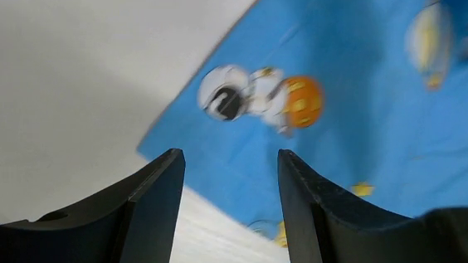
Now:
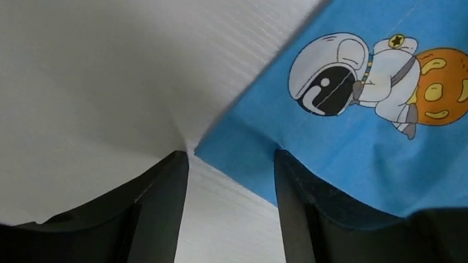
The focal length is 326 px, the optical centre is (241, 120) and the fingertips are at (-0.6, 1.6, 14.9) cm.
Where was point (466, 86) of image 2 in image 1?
[318, 99]
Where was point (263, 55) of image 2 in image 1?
[181, 80]
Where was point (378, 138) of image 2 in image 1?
[268, 138]
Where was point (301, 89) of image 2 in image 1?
[206, 101]
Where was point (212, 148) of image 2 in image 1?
[150, 144]
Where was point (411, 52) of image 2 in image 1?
[280, 78]
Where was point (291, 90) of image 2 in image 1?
[199, 102]
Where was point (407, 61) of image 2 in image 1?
[278, 84]
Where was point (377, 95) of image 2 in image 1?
[263, 106]
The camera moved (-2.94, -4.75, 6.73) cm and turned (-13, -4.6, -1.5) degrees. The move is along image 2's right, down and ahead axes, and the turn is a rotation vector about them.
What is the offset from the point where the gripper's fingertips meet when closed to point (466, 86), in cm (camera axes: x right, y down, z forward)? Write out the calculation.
Match in image 1: (318, 99)
Lens distortion: small
Without the rotation = (318, 99) rotated by (13, 4.6, 1.5) degrees = (352, 23)
Parallax in x = 352 - 466 = -114 px
Pixels from centre = 352 - 241 = 111 px
Depth = (focal length · move right - pixels from centre · move ahead) / parallax = (326 · (-2.94) - 111 · 6.73) / (-114) = (-958.44 - 747.03) / (-114) = -1705.47 / (-114) = 15.0 cm
Right of the camera ≈ 10.6 cm
Down from the camera ≈ -1.5 cm
From the fingertips = (right, down, depth) - fingertips = (10.6, -1.5, 15.0) - (-0.6, 1.6, 14.9) = (11.2, -3.1, 0.1) cm
If I closed now, would that point be between the fingertips? no
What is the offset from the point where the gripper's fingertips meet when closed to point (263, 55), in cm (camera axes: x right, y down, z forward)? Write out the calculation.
Match in image 1: (181, 80)
Lens distortion: small
Without the rotation = (181, 80) rotated by (13, 4.6, 1.5) degrees = (207, 1)
Parallax in x = 207 - 263 = -56 px
Pixels from centre = 207 - 241 = -34 px
Depth = (focal length · move right - pixels from centre · move ahead) / parallax = (326 · (-2.94) - (-34) · 6.73) / (-56) = (-958.44 - (-228.82)) / (-56) = -729.62 / (-56) = 13.0 cm
Right of the camera = (x - centre x) · depth / focal length = (263 - 241) · 13.0 / 326 = 0.9 cm
Down from the camera = (y - centre y) · depth / focal length = (55 - 120) · 13.0 / 326 = -2.6 cm
From the fingertips = (right, down, depth) - fingertips = (0.9, -2.6, 13.0) - (-0.6, 1.6, 14.9) = (1.5, -4.2, -1.9) cm
If I closed now, would that point be between the fingertips? no
